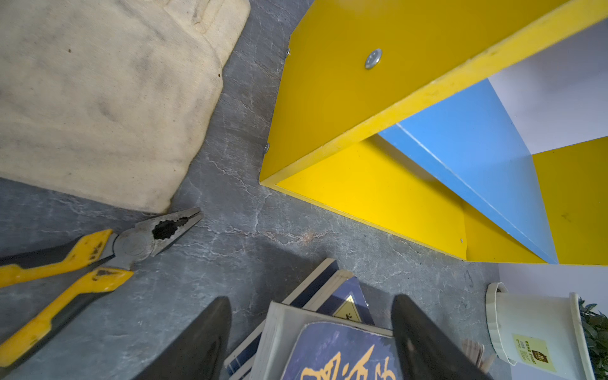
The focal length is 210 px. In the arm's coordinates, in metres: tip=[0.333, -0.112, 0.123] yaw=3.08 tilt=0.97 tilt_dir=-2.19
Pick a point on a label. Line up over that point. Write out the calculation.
Label: pixel (347, 312)
Spot straight below the gripper: (224, 287)
Gap right in the image: about 0.105 m
Gap up in the image: about -0.025 m
Image right, in the arm's axes = (cos(yaw), sin(yaw)) = (cos(3.08), sin(3.08)) = (-0.998, 0.062)
Image up, in the arm's axes = (-sin(yaw), cos(yaw)) = (-0.062, -0.998)
Move = gap right * image right + gap up * image up = 0.105 * (-0.998, 0.062) + (-0.025) * (-0.062, -0.998) = (-0.103, 0.031) m
New position = tip + move = (0.333, -0.112) + (-0.103, 0.031) = (0.230, -0.081) m
Length of the move = sqrt((-0.103)^2 + 0.031^2) = 0.108 m
Already lined up (within 0.02 m)? 0.108 >= 0.02, so no
